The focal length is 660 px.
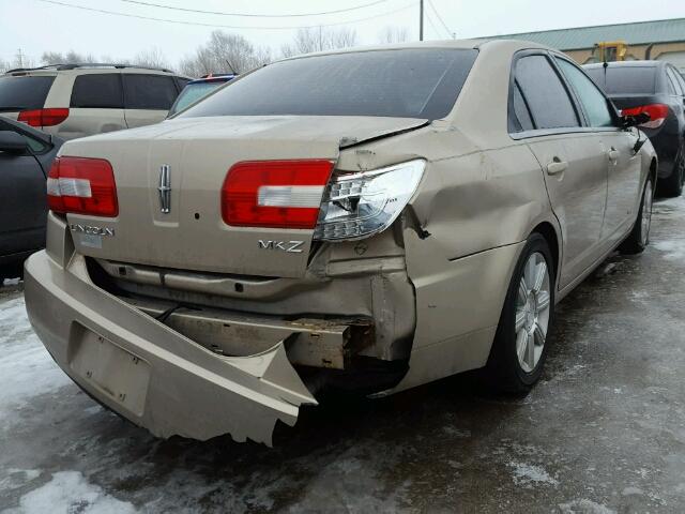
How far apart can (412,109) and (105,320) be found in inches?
52.5

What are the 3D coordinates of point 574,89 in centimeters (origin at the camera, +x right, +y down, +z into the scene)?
(132, -95, 377)

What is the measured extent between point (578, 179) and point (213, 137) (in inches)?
75.4

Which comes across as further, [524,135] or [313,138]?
[524,135]

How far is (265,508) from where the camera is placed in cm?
216

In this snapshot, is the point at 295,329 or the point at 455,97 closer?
the point at 295,329

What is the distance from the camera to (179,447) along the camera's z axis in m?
2.58

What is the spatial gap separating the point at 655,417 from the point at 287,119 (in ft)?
6.12

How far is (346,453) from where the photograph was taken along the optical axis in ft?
8.10

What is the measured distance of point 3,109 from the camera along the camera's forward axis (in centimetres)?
791

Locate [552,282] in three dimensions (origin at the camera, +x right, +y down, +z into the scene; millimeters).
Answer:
(971, 116, 3061)

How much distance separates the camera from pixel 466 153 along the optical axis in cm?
235

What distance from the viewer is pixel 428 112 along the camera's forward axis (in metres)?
2.47

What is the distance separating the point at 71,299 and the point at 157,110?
24.9 ft

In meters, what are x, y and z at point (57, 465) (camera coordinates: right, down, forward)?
(-1.06, 0.77, 2.46)

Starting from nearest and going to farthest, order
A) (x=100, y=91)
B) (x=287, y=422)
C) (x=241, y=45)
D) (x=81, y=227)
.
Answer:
(x=287, y=422), (x=81, y=227), (x=100, y=91), (x=241, y=45)

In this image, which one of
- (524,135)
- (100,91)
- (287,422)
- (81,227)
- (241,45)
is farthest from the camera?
(241,45)

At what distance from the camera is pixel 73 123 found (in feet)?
27.1

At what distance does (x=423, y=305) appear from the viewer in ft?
6.85

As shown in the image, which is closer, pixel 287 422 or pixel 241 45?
pixel 287 422

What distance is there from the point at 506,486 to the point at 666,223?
5.03 meters

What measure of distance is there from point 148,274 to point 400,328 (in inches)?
36.1

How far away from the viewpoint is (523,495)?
2184 mm
